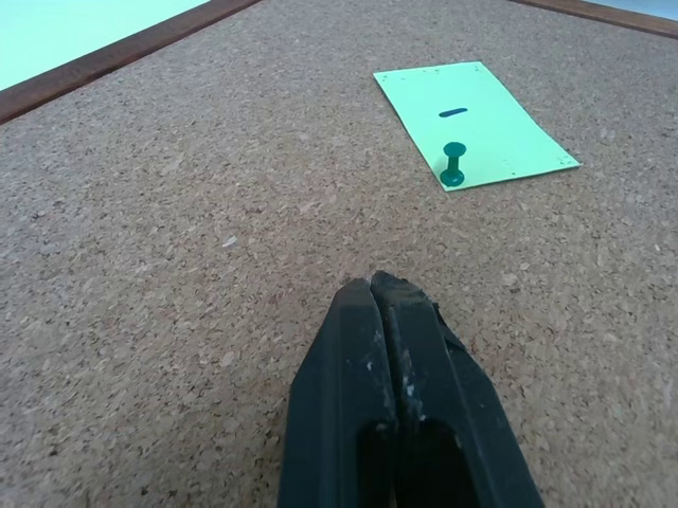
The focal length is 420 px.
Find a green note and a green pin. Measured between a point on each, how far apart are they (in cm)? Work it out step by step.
Green note: pixel (456, 103), depth ≈ 16.7 cm
Green pin: pixel (450, 177), depth ≈ 13.6 cm
Gap across the image ≈ 3.7 cm
Depth gap = 16.7 - 13.6 = 3.1 cm
Straight-line distance = √(gap across the image² + depth gap²) = √(3.7² + 3.1²) = 4.8 cm
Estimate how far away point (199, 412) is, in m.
0.089
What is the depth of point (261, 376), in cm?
9.4
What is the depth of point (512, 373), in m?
0.095
